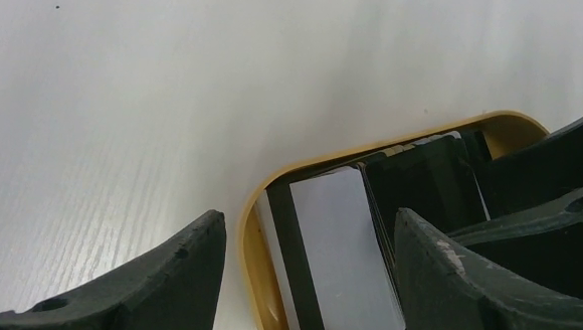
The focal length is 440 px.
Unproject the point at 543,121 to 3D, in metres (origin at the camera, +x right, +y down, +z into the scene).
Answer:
(0.174, -0.030, 0.289)

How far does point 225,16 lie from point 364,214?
0.138 m

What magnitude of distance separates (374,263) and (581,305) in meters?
0.137

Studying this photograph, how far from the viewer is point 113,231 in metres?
0.222

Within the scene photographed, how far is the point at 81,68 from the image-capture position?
0.229 metres

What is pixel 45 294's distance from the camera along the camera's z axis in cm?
21.1

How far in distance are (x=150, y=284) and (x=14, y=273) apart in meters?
0.162

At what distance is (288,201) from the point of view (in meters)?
0.214

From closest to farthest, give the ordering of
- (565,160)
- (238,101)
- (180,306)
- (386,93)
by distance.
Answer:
(180,306), (565,160), (238,101), (386,93)

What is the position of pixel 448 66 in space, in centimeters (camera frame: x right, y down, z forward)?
(10.3, -6.4, 27.8)

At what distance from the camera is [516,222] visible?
0.146 meters

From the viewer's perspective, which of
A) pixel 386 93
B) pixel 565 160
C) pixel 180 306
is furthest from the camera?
pixel 386 93

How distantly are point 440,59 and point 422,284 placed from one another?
0.206m

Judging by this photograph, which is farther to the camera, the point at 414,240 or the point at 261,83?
the point at 261,83

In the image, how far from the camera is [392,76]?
26.8 centimetres

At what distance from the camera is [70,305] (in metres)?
0.075

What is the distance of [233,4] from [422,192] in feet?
0.492

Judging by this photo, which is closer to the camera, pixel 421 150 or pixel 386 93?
pixel 421 150

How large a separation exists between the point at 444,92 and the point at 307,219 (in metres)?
0.133

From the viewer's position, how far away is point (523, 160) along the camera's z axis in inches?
8.47

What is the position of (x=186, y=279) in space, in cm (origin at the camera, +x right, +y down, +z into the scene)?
(-2.5, 2.7, 10.4)

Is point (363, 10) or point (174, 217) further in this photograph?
point (363, 10)

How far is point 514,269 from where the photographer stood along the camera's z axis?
146 millimetres
